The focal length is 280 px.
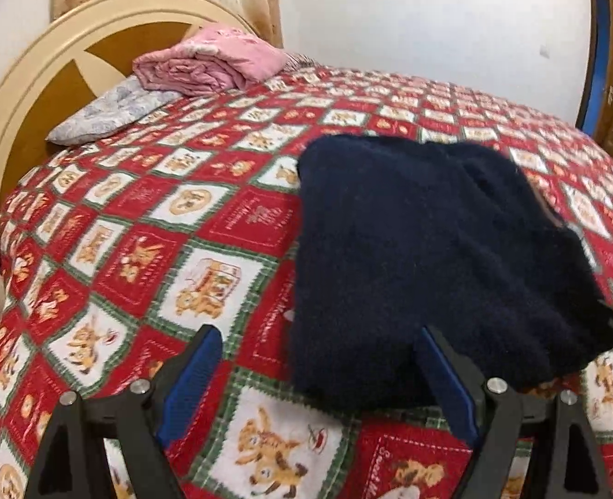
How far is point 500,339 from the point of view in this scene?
0.360 ft

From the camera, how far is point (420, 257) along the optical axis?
145 millimetres

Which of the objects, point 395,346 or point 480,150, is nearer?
point 395,346

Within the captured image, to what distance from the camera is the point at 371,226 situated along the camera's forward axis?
0.520 feet

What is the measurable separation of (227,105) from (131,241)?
0.47 meters

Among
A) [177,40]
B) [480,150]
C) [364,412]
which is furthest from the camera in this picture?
[177,40]

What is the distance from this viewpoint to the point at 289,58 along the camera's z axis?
1072mm

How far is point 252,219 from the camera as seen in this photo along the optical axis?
0.796 ft

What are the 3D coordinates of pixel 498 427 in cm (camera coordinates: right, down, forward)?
(4.7, 4.4, 4.7)

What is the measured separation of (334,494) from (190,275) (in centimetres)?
17.5

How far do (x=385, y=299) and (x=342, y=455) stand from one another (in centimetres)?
8.4

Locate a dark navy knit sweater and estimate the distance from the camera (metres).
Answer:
(426, 261), 0.144 metres

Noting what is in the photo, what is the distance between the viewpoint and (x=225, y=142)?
15.46 inches

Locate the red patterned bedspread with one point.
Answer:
[187,233]

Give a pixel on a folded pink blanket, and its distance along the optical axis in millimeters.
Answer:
[214, 60], 679 millimeters

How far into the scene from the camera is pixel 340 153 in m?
0.22

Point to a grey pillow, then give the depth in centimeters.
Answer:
[108,113], 56.0 centimeters

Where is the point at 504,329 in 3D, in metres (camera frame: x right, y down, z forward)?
(0.098, 0.040, 0.112)

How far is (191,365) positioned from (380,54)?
1.99m

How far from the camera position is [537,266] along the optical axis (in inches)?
5.26

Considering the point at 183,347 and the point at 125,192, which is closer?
the point at 183,347

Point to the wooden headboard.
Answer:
[26,86]
